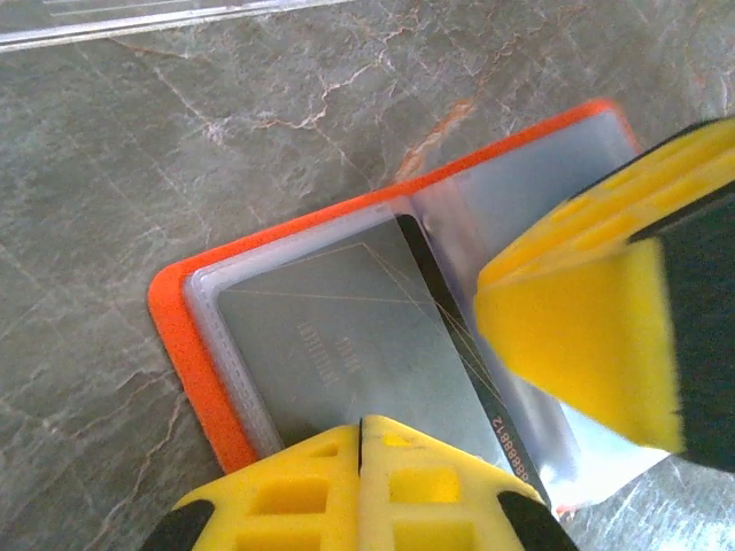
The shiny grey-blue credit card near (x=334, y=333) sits 0.101 m from the camera.
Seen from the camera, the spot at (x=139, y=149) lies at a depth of 0.099 m.
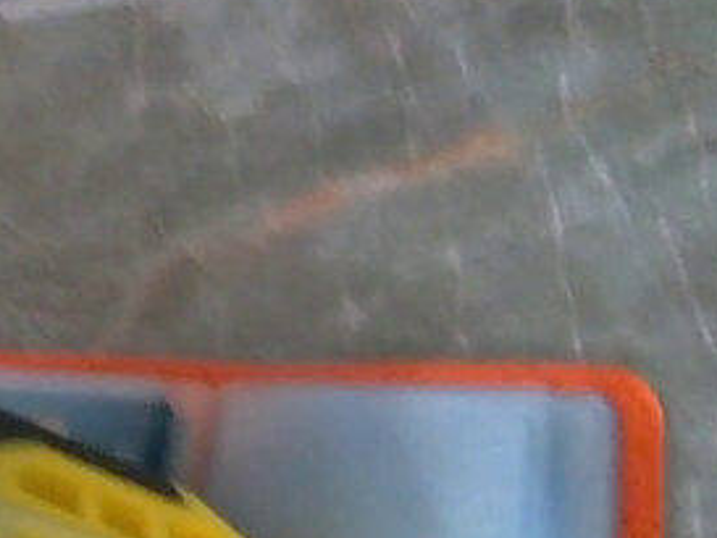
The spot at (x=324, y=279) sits 0.196 m from the camera.
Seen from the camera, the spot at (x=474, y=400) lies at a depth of 0.164 m.
